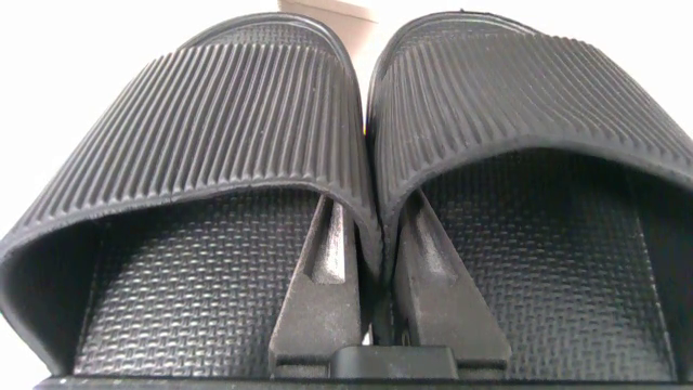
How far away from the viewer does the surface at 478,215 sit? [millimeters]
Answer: 118 mm
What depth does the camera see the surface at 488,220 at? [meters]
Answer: 0.116 m
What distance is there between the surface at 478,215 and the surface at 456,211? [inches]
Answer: 0.3 in
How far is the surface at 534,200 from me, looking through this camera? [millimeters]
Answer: 123 mm
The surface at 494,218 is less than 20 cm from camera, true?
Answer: yep
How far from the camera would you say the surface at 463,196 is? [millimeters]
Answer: 123 mm
